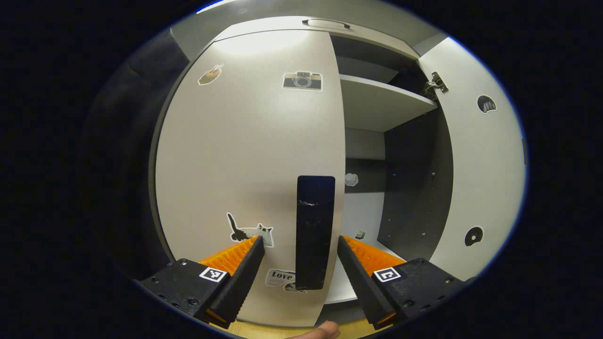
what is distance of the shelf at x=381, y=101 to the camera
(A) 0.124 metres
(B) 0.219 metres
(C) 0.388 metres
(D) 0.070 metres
B
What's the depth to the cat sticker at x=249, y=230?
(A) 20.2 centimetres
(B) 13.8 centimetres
B
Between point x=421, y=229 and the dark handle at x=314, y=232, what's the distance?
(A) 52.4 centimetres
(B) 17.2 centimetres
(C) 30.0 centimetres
C
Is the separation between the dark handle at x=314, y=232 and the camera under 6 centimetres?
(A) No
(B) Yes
A
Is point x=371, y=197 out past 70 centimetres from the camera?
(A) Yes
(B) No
B
